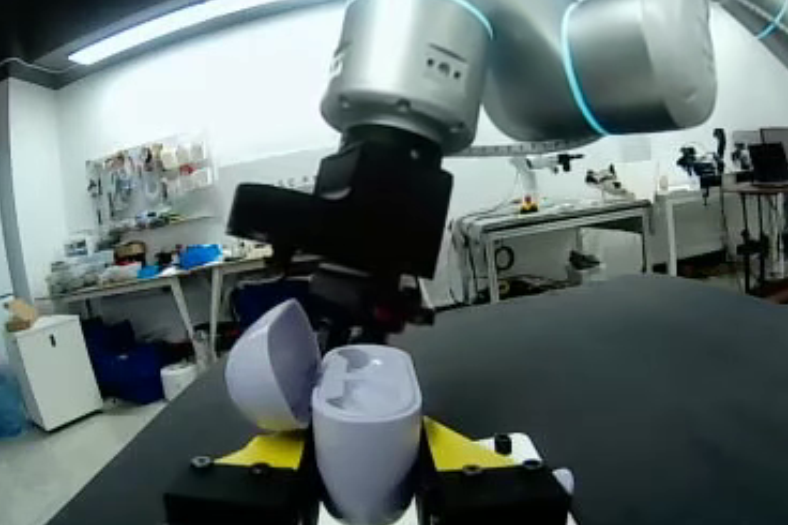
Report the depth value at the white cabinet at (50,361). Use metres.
2.053 m
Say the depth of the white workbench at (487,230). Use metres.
2.230 m
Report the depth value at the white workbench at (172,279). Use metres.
2.566 m
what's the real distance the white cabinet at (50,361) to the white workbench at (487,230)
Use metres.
2.538 m
